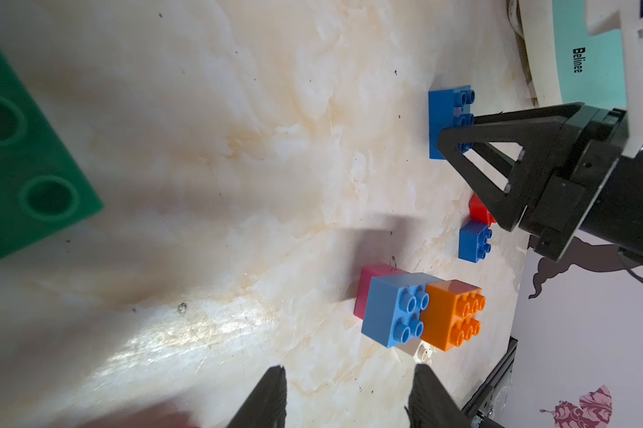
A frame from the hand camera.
Depth-wise, along the approach, the small blue brick @ (474, 235) lies in front of the fingers by 7.8 inches.
In the wrist view, the vertical jog that puts the tool tip in line with the green brick @ (6, 186) is 2.6 inches up.
Laterally, the green brick @ (6, 186) lies away from the gripper tips by 2.7 inches to the left.
The side of the gripper that the small blue brick @ (474, 235) is on is the right.
